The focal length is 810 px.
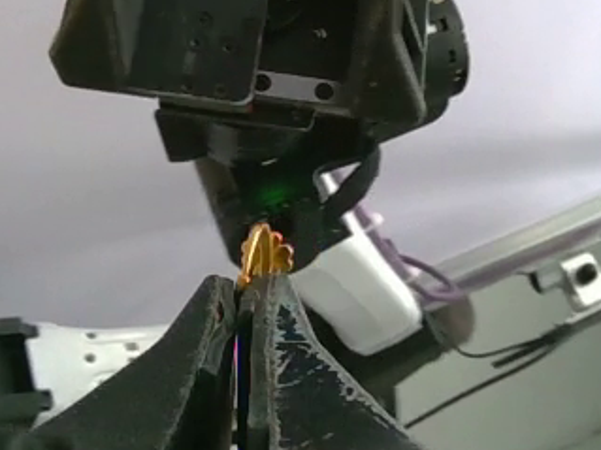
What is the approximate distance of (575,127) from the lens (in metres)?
0.86

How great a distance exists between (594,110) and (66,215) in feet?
1.82

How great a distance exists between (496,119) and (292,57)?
23.82 inches

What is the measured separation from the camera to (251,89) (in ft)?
0.81

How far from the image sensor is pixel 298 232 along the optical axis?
38.2cm

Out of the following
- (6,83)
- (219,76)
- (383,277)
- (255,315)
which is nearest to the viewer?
(255,315)

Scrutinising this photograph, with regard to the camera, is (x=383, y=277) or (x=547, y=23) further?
(x=547, y=23)

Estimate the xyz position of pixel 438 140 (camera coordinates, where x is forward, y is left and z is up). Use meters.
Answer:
(0.835, -0.142, 0.089)

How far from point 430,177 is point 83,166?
1.159ft

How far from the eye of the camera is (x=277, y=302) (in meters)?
0.13

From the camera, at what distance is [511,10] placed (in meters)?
0.78

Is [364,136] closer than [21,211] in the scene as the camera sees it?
Yes

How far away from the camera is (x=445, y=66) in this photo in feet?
1.15

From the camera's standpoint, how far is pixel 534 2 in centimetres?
78.4

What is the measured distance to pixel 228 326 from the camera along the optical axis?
119mm

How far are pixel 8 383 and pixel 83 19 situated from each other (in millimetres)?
327

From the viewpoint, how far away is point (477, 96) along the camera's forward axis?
82.1 cm

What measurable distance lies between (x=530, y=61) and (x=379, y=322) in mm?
409

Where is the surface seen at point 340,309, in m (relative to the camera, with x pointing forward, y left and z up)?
(0.503, -0.024, -0.051)

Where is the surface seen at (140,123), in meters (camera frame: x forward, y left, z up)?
(0.751, 0.150, 0.096)

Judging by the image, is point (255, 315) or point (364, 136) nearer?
point (255, 315)

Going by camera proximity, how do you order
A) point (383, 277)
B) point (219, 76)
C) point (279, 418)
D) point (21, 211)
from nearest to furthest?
1. point (279, 418)
2. point (219, 76)
3. point (383, 277)
4. point (21, 211)

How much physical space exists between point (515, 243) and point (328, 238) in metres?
0.52
